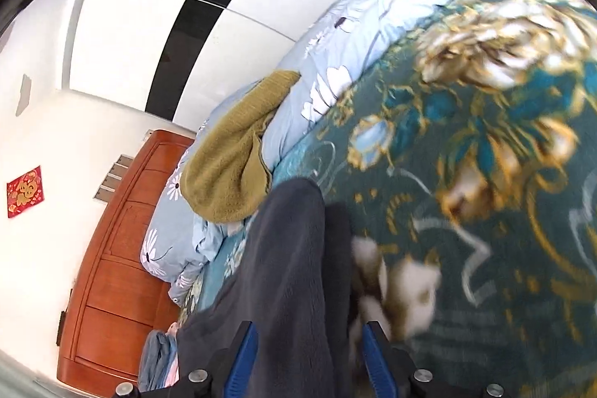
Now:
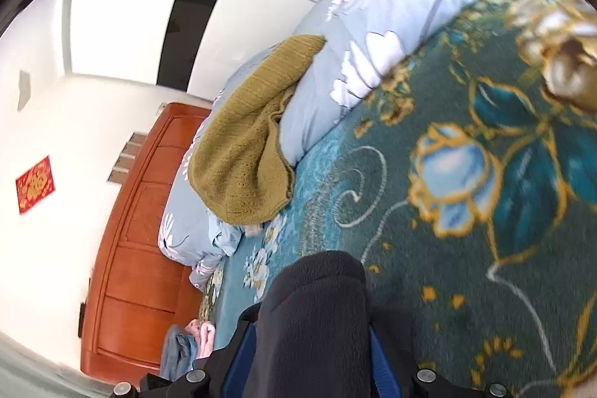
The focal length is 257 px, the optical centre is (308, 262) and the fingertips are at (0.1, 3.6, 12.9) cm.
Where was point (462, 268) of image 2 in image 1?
[375, 178]
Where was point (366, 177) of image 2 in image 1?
[323, 159]
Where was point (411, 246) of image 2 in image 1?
[348, 182]
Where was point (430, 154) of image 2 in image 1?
[359, 133]
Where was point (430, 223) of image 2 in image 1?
[358, 166]
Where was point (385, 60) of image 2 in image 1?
[339, 86]
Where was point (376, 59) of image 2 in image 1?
[333, 86]
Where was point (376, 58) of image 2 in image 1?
[333, 85]
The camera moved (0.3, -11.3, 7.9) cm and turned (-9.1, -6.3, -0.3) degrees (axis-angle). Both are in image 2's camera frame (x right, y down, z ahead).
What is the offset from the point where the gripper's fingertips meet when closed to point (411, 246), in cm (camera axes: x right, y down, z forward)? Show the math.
In image 1: (348, 182)
Lens distortion: small
With the camera's turn undone = (348, 182) rotated by (9.1, 6.3, 0.3) degrees = (382, 132)
Shift in y = 132 − 246 = -114 px
Pixels from centre = 132 − 262 = -130 px
Depth = (focal length × move down − pixels from centre × move ahead) / shift = (257 × (-11.3) − (-130) × 7.9) / (-114) = (-2904.1 − (-1027)) / (-114) = -1877.1 / (-114) = 16.5 cm
Right of the camera ≈ 7.0 cm
Down from the camera ≈ -1.1 cm
Offset = (right, down, depth) − fingertips = (7.0, -1.1, 16.5) − (0.1, 3.6, 12.9) = (6.9, -4.7, 3.6) cm
Between the fingers? no
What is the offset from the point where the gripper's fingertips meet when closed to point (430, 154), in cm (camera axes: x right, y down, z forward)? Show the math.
In image 1: (359, 133)
Lens distortion: too large to triangulate
Estimated depth ≈ 15.3 cm
Right of the camera ≈ 8.6 cm
Down from the camera ≈ -7.6 cm
Offset = (right, down, depth) − fingertips = (8.6, -7.6, 15.3) − (0.1, 3.6, 12.9) = (8.5, -11.2, 2.4) cm
Between the fingers? no
